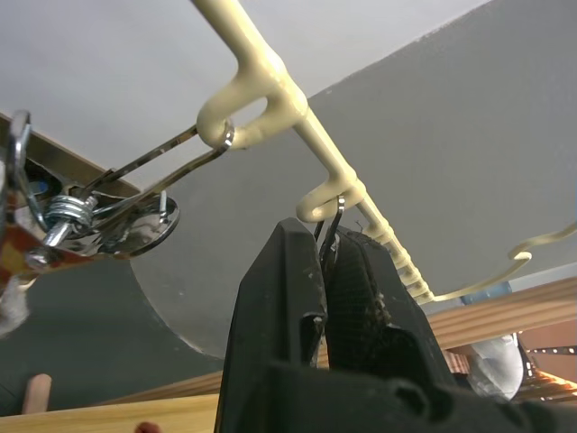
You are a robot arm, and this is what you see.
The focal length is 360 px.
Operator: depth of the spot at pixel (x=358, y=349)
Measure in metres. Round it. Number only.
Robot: 0.07
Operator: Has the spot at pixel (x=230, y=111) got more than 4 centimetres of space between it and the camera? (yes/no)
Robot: Yes
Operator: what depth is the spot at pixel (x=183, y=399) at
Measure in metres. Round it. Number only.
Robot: 0.37
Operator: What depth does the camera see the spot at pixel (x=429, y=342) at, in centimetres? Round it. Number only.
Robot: 6
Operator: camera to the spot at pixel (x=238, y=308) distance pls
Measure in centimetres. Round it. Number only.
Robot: 7
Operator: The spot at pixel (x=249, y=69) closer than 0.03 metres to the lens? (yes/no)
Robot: No
